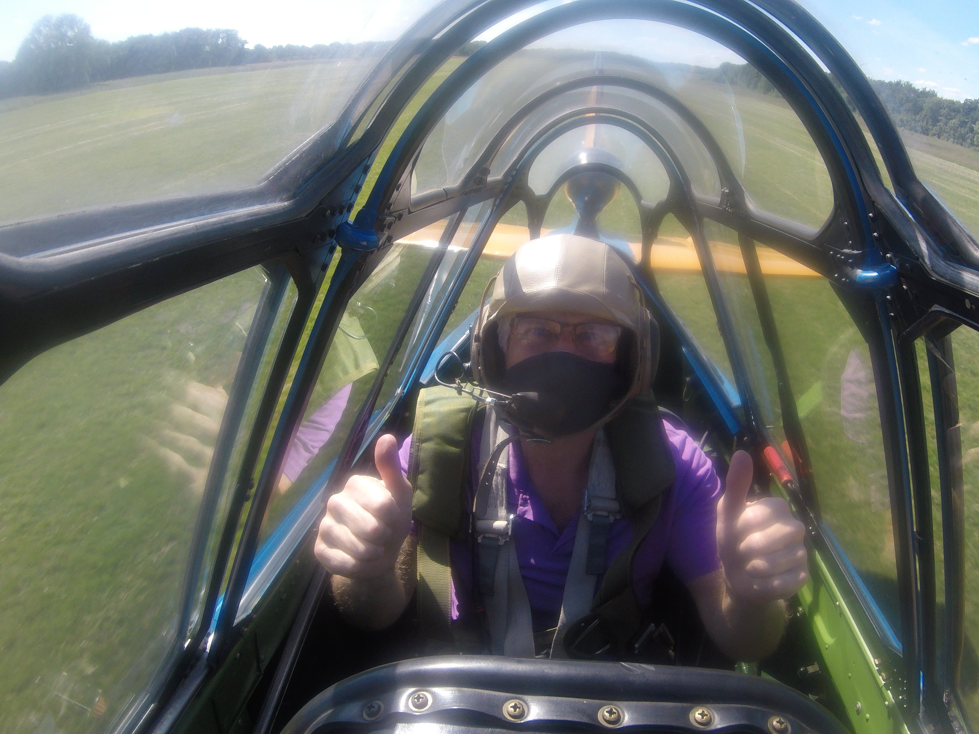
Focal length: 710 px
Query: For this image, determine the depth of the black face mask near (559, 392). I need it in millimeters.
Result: Around 845 millimeters
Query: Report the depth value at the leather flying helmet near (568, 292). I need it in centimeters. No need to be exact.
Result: Around 89 centimeters
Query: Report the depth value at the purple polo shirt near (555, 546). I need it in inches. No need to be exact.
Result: Around 36 inches
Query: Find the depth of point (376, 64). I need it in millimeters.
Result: Around 825 millimeters
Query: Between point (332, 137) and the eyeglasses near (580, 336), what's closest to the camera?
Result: Point (332, 137)
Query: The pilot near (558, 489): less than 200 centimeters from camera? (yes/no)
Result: Yes
